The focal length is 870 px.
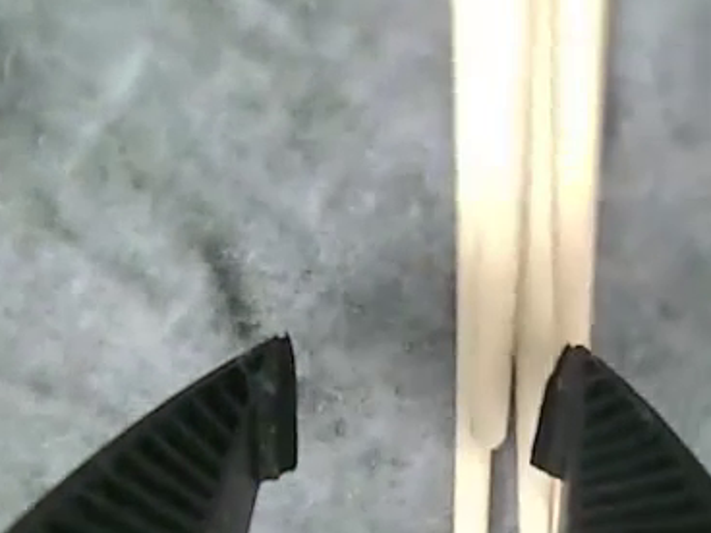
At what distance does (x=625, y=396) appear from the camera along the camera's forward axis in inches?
4.39

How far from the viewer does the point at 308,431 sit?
0.462 ft

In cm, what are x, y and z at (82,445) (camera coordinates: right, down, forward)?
(-4.4, 2.9, 14.2)

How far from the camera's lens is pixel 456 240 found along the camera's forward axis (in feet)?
0.409

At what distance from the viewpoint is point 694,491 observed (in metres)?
0.097

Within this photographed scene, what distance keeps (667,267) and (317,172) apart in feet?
0.173

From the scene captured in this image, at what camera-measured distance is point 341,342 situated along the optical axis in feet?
0.436

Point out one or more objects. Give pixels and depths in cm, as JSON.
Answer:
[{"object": "loose chopsticks", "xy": [518, 155], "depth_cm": 11.5}]

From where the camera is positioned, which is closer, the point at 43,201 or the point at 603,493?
the point at 603,493

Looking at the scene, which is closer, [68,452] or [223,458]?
[223,458]

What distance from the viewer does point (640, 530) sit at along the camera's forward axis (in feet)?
0.304

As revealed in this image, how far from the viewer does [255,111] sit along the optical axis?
11.6cm

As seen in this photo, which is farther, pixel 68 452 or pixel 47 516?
pixel 68 452

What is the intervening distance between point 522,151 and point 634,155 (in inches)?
0.64

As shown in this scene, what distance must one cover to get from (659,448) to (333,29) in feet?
0.213

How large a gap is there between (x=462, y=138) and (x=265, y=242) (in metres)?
0.032

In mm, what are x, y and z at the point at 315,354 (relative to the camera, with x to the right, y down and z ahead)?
(-6, 13, 134)

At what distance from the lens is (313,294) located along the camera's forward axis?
0.423 feet
